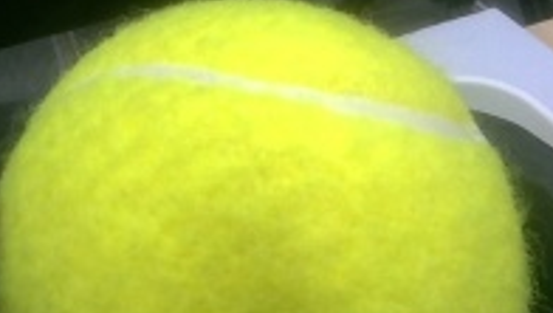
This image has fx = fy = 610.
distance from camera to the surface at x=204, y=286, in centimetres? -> Depth: 6.2 centimetres.
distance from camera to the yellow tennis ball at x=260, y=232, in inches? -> Somewhere near 2.4 inches.
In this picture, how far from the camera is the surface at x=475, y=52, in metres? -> Estimated at 0.361 metres.
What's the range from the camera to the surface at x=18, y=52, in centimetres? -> Around 132.3 centimetres.
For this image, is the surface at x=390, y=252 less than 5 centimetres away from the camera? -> No.
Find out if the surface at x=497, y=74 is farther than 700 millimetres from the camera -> No.
